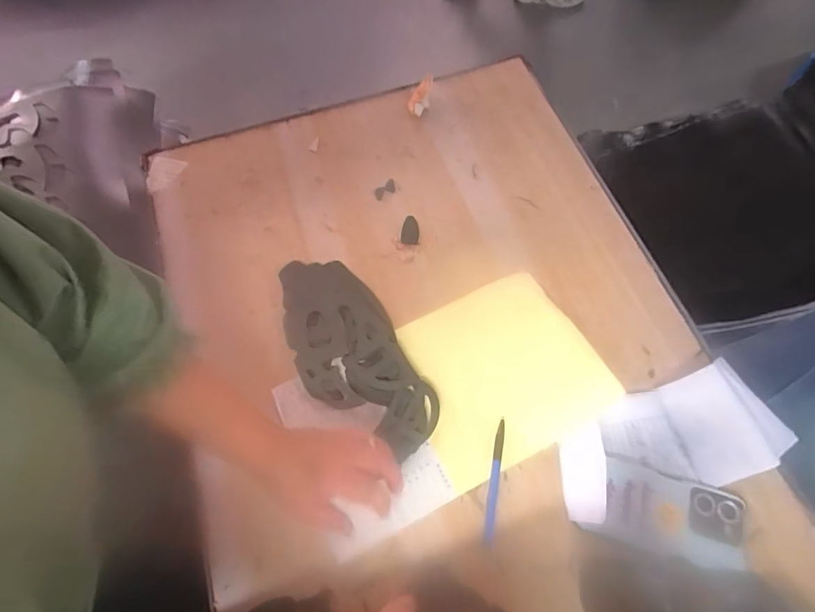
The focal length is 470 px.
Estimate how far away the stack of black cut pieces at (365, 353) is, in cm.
56.3
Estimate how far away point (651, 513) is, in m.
0.48
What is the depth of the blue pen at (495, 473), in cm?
50.5
